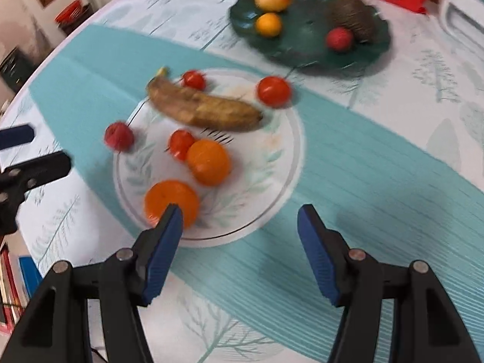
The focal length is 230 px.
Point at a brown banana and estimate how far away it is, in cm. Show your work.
Location: (191, 107)
Edge pixels: (196, 126), (207, 93)
Apparent size = sqrt((207 - 196)^2 + (126 - 93)^2) = 35 px
Actual size ≈ 3.3 cm
Depth = focal length * actual size / apparent size = 230 * 3.3 / 35 = 21.7 cm
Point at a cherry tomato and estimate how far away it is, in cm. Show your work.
Location: (180, 140)
Edge pixels: (173, 155), (187, 130)
Apparent size = sqrt((187 - 173)^2 + (155 - 130)^2) = 29 px
Actual size ≈ 2.7 cm
Depth = focal length * actual size / apparent size = 230 * 2.7 / 29 = 21.4 cm
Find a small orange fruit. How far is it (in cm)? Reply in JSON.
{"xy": [267, 24], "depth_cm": 27.3}
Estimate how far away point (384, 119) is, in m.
0.219
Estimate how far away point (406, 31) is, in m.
0.290
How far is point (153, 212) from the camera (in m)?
0.172
